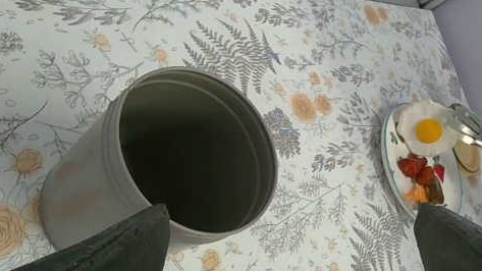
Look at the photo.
Input: Fingers open to 3.2 cm. Is the egg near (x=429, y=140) narrow enough for them? Answer in JSON.
Output: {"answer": false}
Input: Does the egg have to move left or right to be centred horizontally in the picture? Answer in JSON.
Output: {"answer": "left"}
Input: The camera is staying still. Which way should the plate near (x=392, y=148) move so it's centred from side to side in the photo? Answer in JSON.
Output: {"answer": "left"}
